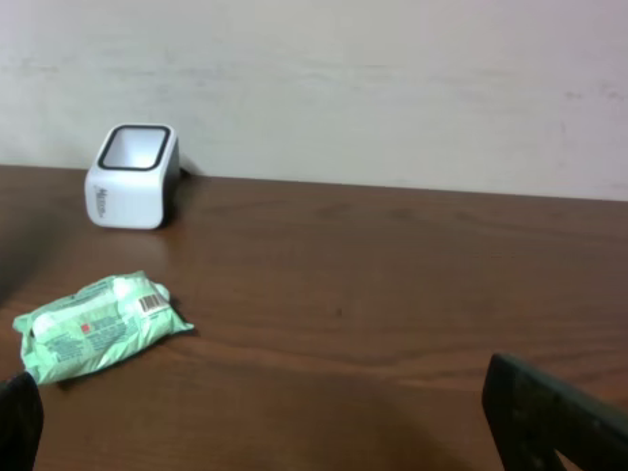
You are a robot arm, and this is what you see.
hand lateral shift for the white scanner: Left 12.9 centimetres.
